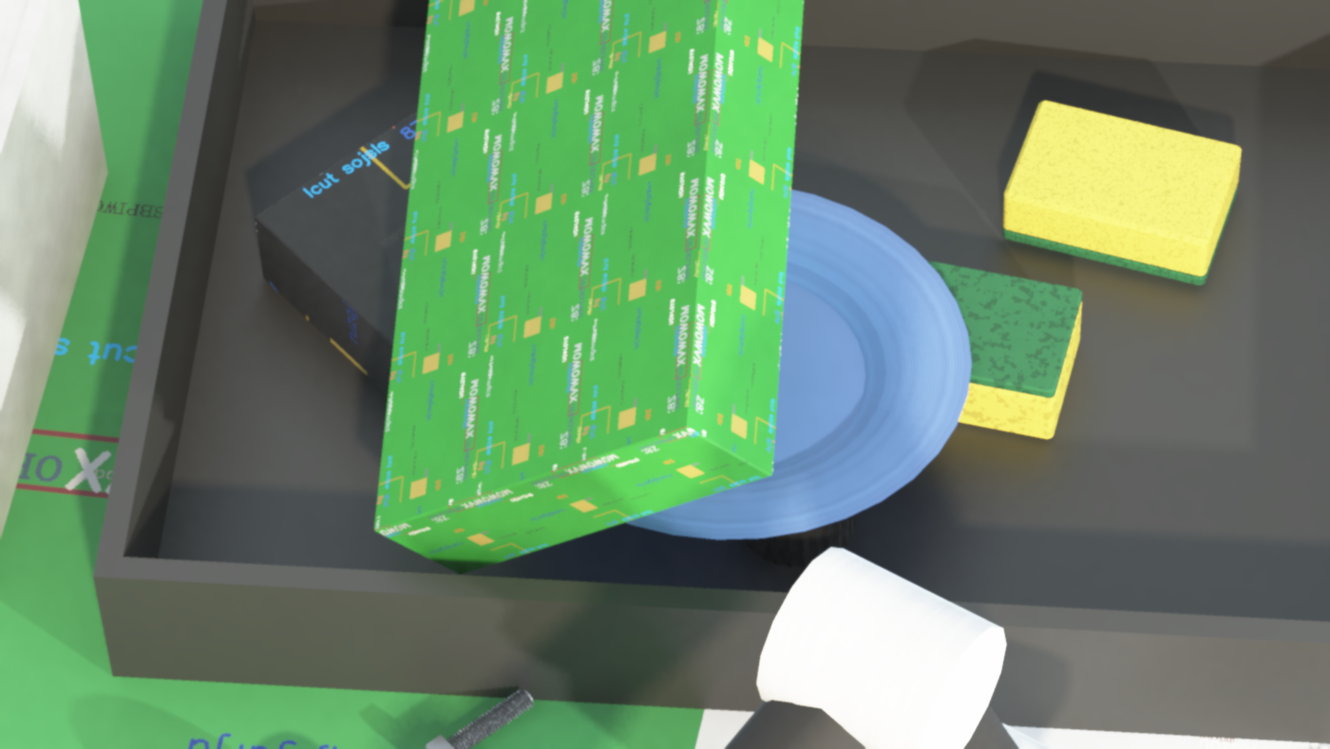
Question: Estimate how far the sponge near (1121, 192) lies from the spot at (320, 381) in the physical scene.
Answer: 0.4 meters

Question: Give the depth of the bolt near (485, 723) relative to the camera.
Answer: 2.2 meters

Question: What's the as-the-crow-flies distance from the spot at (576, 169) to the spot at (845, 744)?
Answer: 0.4 meters

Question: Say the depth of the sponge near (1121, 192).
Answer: 2.4 meters

